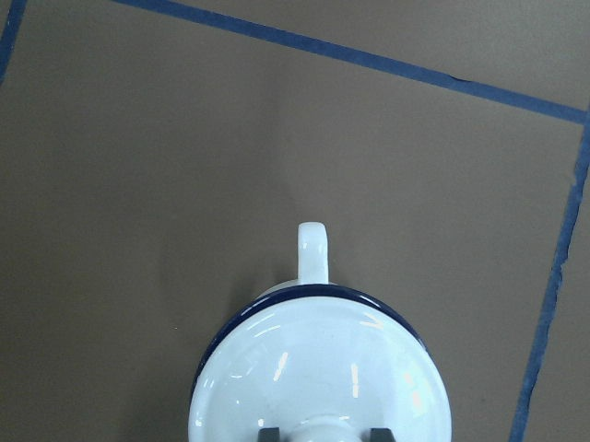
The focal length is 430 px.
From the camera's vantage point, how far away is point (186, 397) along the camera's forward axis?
0.279 meters

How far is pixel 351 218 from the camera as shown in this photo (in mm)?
285

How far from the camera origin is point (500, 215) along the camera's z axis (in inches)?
11.25

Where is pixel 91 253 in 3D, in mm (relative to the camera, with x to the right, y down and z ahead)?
(-134, 20, 281)

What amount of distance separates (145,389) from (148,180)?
138 millimetres

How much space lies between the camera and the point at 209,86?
0.286 m

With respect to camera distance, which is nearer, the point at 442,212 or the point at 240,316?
the point at 240,316

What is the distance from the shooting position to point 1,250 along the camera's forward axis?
0.920 feet

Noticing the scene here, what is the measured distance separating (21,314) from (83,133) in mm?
125

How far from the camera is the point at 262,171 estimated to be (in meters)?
0.285

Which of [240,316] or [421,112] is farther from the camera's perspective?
[421,112]

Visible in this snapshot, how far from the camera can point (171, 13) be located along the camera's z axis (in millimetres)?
286

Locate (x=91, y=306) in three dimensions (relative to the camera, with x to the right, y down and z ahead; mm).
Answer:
(-133, 55, 280)

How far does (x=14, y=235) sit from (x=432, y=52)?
304 millimetres

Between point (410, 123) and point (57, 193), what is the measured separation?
0.784 ft

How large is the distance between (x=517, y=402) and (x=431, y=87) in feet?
0.715

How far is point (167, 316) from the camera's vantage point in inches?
11.05

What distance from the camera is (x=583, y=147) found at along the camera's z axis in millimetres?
287

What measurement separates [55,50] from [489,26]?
0.959 feet

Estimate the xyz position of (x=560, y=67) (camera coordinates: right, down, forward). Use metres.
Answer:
(0.179, -0.105, 0.288)
